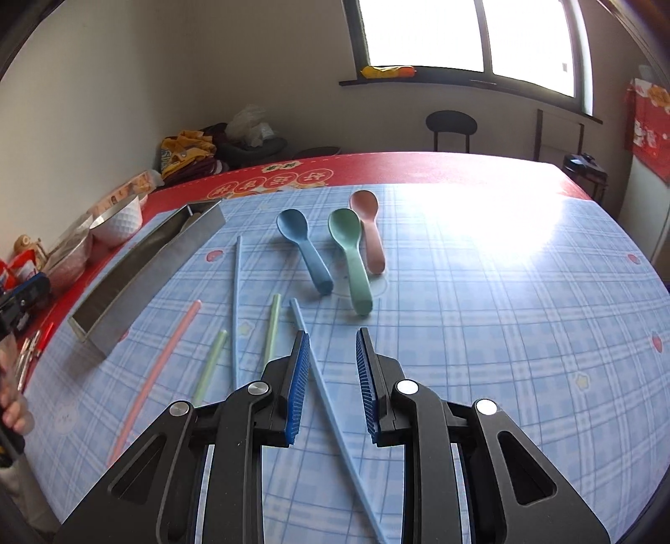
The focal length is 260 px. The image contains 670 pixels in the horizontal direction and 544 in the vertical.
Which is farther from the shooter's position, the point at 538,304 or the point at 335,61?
the point at 335,61

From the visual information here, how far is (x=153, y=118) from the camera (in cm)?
78.4

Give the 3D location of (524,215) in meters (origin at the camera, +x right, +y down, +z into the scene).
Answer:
(0.270, -0.087, 0.278)

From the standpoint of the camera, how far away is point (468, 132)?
91.4 cm

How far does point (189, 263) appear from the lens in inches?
12.21

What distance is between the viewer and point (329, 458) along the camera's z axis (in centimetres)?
12.5

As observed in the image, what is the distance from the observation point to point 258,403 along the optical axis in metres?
0.074

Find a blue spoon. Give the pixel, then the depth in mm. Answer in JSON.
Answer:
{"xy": [303, 247], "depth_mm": 255}

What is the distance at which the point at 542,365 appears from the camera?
135 millimetres

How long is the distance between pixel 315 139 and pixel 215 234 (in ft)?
3.399

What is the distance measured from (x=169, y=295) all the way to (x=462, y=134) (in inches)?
51.20

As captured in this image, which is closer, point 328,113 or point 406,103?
point 406,103

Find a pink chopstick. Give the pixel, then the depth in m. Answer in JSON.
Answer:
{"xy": [159, 368], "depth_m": 0.188}

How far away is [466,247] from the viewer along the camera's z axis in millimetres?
246

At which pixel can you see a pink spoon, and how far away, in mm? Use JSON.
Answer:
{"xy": [369, 228], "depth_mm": 263}

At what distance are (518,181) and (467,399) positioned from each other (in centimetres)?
43.2

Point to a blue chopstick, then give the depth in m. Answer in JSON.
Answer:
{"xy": [323, 392], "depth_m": 0.156}

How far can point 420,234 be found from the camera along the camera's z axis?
0.276m

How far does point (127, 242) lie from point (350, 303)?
20.19 inches

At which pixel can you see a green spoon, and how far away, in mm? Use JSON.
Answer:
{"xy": [351, 255], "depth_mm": 233}

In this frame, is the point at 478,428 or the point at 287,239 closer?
the point at 478,428

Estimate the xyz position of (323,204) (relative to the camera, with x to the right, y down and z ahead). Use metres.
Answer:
(-0.010, -0.107, 0.367)
